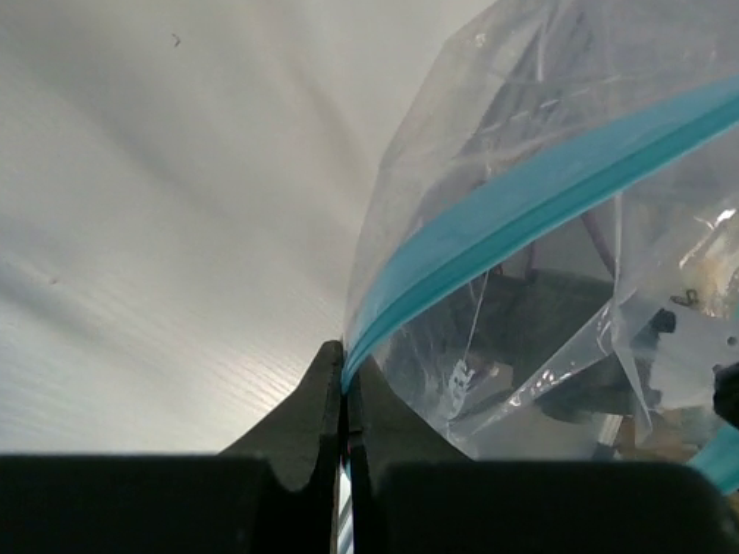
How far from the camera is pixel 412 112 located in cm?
37.7

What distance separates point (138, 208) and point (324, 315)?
138 millimetres

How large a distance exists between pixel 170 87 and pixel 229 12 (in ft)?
0.161

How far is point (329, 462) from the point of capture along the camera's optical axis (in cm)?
7.2

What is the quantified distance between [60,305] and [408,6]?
0.272 meters

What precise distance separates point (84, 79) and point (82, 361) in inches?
4.71

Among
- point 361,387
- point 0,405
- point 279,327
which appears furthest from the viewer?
point 279,327

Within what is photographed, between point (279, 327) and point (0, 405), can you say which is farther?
point (279, 327)

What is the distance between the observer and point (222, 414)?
1.021ft

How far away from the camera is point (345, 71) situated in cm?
33.2

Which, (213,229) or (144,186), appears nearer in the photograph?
(144,186)

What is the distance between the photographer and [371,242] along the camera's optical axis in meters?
0.364

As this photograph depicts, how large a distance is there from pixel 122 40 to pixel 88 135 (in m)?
0.043

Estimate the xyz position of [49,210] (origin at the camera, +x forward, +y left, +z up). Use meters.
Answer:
(0.227, 0.130, 0.027)

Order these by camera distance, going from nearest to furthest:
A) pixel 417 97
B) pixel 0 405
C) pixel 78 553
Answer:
1. pixel 78 553
2. pixel 0 405
3. pixel 417 97

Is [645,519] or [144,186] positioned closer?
[645,519]

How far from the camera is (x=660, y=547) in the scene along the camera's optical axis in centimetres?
3.1

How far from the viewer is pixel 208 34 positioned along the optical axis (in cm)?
26.5

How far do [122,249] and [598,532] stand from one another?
0.255 meters

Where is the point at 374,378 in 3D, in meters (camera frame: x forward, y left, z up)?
(0.112, -0.001, -0.020)

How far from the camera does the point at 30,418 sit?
23.5cm

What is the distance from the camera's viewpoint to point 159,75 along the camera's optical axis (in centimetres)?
25.1

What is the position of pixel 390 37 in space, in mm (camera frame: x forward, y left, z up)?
(356, -13, 149)
